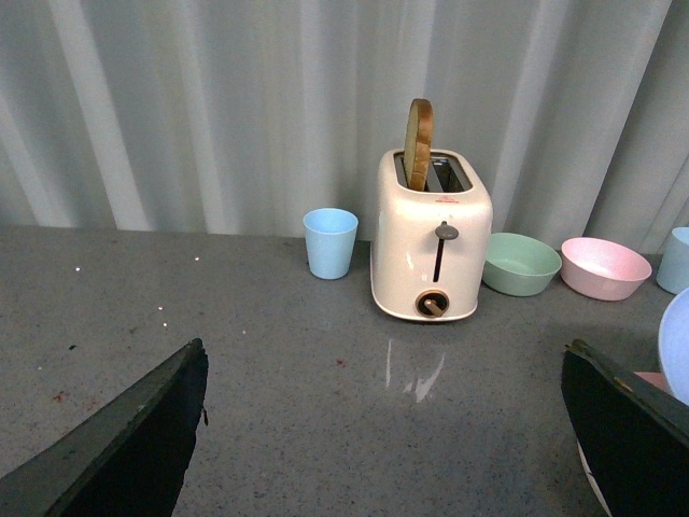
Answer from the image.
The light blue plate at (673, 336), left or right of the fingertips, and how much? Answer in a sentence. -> Lining my fingers up with the light blue plate at (673, 336) takes a sideways move of 262 millimeters to the right.
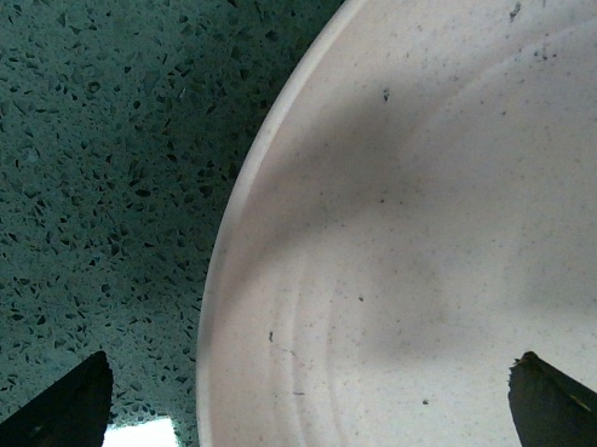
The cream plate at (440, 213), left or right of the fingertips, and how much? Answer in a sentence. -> Lining my fingers up with the cream plate at (440, 213) takes a sideways move of 33 millimeters to the right.
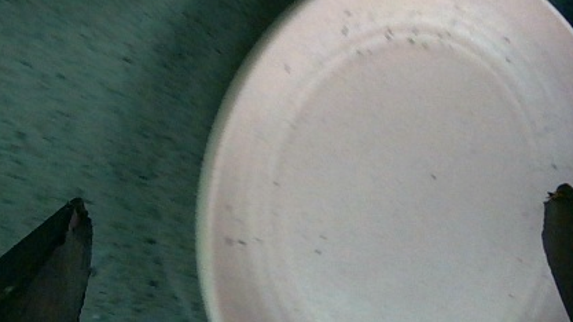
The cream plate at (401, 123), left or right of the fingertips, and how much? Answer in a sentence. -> Lining my fingers up with the cream plate at (401, 123) takes a sideways move of 55 millimeters to the right.
